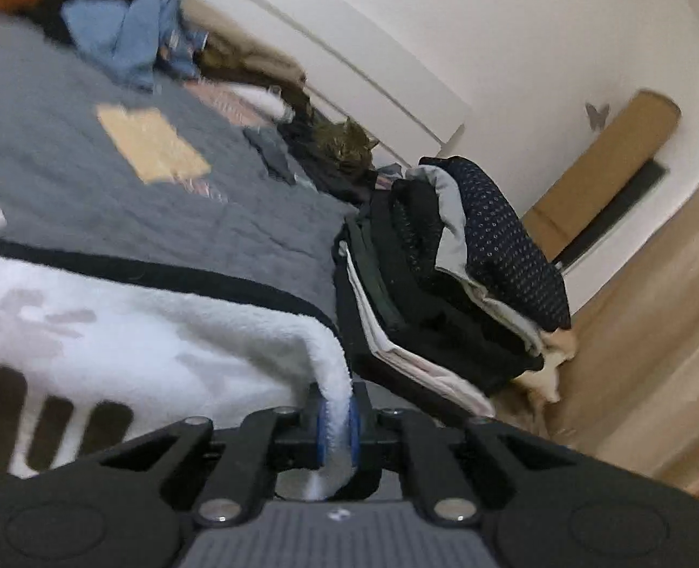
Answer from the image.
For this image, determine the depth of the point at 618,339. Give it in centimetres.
107.3
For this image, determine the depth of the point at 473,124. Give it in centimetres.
148.5
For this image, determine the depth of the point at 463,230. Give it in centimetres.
49.4
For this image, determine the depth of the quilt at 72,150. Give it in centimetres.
39.2
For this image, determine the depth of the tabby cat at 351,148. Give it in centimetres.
107.0
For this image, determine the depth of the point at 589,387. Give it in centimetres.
108.3
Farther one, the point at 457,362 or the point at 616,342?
point at 616,342
